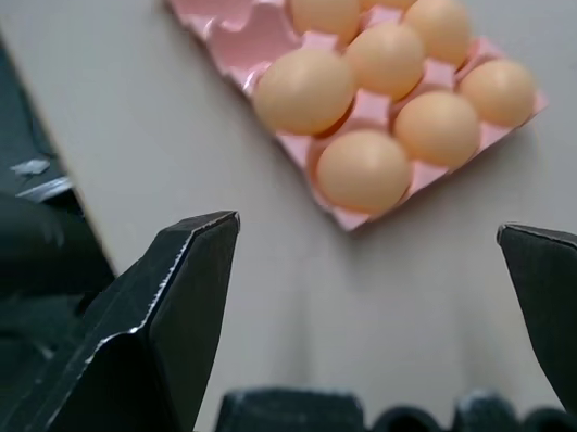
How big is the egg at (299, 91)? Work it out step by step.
Real size ≈ 4.6 cm
Edges: (254, 91), (354, 91)
Size in the image = 354 - 254 = 100 px
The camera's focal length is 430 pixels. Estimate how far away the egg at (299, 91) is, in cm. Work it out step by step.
Distance = focal length × real size / size in the image = 430 × 4.6 / 100 = 19.8 cm
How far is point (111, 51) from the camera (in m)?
0.259
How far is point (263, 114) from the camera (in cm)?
19.5
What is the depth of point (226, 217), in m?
0.095
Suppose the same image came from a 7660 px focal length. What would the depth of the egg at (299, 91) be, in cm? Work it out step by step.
Distance = focal length × real size / size in the image = 7660 × 4.6 / 100 = 352.4 cm
